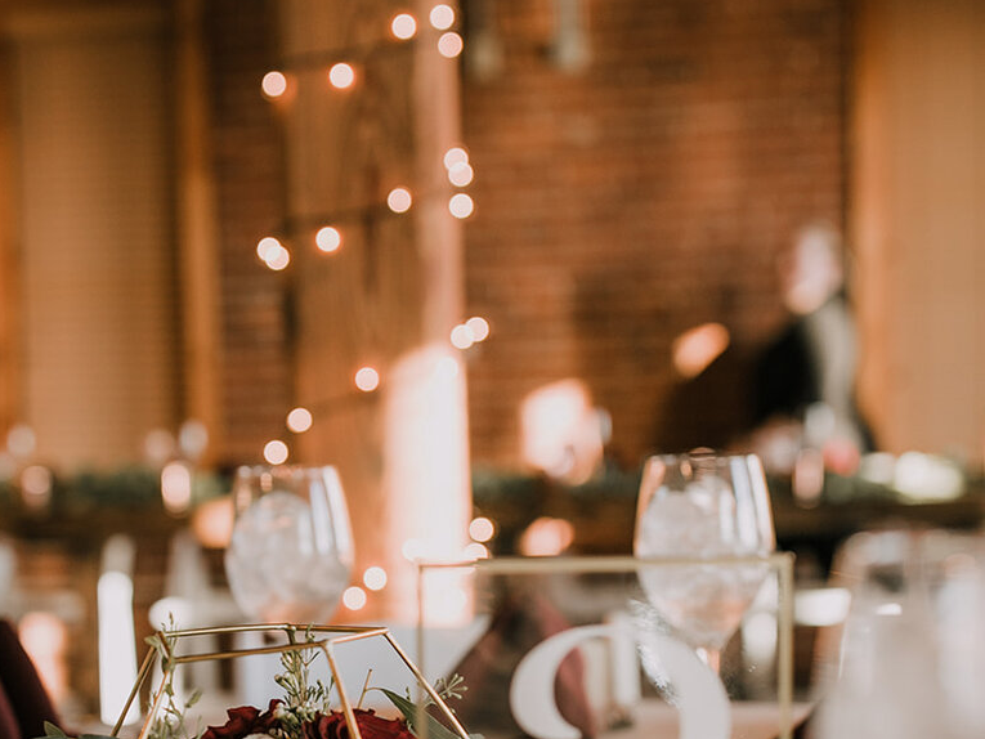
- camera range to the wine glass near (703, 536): 1.190 metres.
